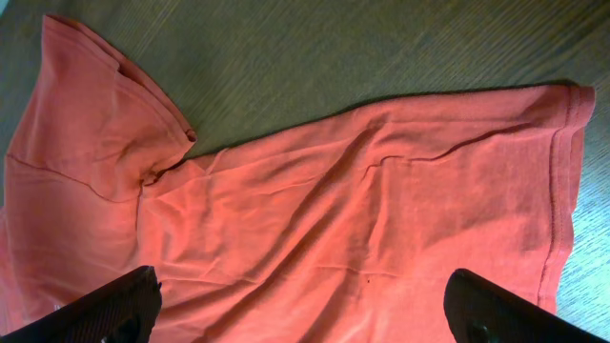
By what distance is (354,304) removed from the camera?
0.306 metres

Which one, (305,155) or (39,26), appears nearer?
(305,155)

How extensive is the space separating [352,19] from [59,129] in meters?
0.327

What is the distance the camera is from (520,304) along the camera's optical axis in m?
0.069

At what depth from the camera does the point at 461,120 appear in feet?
0.839

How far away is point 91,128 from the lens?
326 millimetres

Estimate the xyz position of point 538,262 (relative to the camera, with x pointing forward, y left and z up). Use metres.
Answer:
(0.265, -0.205, -0.080)

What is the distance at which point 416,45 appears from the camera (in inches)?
9.92

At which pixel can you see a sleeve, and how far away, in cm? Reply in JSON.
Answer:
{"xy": [96, 105], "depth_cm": 32.0}

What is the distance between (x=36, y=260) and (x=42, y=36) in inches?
10.37

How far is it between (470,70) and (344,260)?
0.200 meters

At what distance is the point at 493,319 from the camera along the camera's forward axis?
2.87 inches

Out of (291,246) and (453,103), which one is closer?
(453,103)

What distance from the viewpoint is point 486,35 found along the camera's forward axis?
0.791 feet

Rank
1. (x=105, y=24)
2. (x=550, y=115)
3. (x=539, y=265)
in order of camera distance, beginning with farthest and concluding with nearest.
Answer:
(x=105, y=24)
(x=539, y=265)
(x=550, y=115)

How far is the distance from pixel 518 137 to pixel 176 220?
327 millimetres

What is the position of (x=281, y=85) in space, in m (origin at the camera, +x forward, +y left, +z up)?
(0.279, 0.019, 0.077)

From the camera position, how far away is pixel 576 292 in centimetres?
26.5

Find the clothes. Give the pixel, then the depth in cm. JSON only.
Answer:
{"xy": [363, 210], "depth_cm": 28.7}
